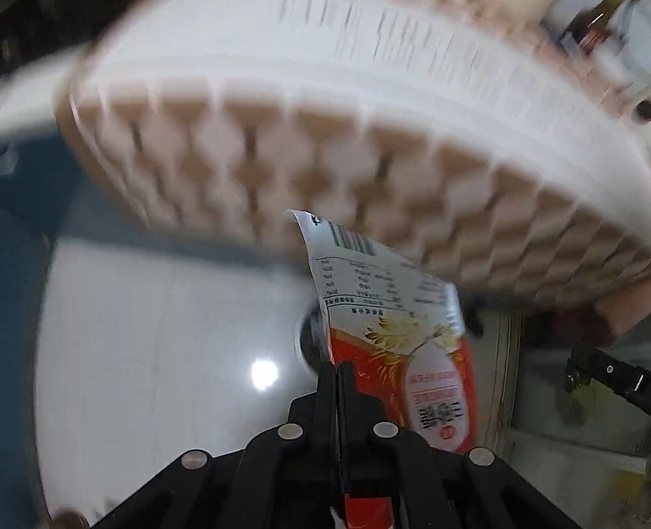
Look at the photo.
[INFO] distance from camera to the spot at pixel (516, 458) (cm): 78.9
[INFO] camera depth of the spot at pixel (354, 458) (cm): 6.6
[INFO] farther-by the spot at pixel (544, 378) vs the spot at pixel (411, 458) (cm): 78.2
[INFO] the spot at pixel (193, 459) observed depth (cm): 5.5
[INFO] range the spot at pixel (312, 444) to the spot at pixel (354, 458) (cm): 1.2
